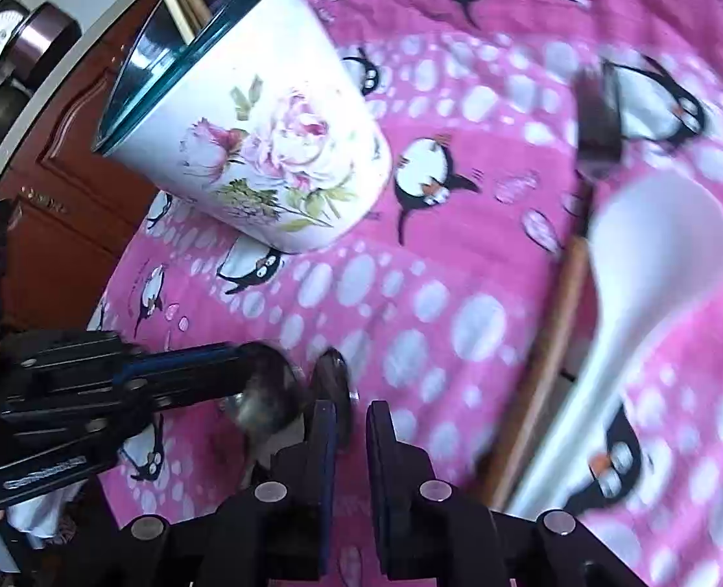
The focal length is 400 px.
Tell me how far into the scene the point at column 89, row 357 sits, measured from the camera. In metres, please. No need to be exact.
0.16 metres from the camera.
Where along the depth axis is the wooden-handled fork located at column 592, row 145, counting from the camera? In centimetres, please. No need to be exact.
14 centimetres from the camera.
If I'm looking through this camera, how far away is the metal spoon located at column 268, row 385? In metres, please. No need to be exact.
It's roughly 0.16 metres from the lens.
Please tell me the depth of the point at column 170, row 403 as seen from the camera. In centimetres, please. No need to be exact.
The camera is 15 centimetres from the point at column 170, row 403.
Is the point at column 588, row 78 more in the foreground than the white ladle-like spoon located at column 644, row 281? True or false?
false
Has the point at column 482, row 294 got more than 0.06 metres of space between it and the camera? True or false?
true
